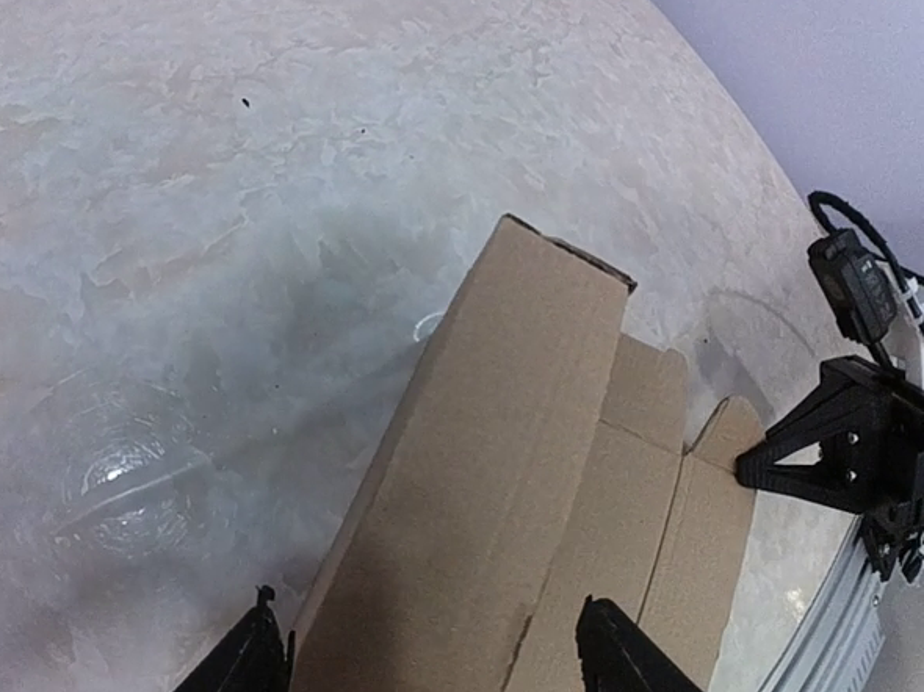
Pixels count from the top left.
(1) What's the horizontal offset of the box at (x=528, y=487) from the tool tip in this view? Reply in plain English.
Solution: For the box at (x=528, y=487): 24 mm right.
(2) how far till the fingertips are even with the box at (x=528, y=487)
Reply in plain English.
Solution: 41 mm along the approach axis.
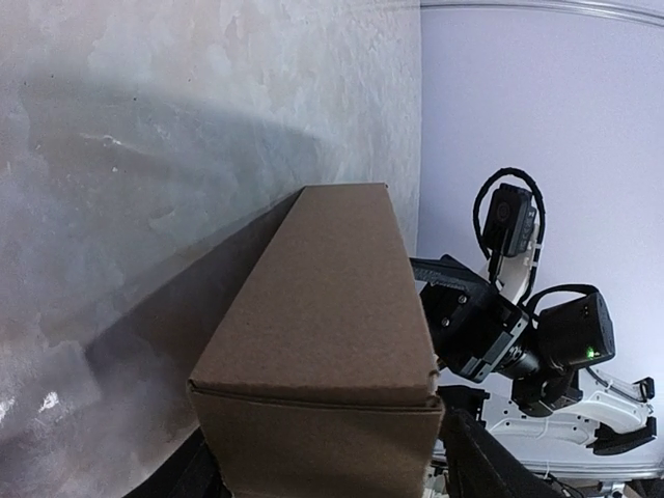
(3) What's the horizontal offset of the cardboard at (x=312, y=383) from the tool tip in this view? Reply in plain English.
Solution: For the cardboard at (x=312, y=383): 5 mm left.
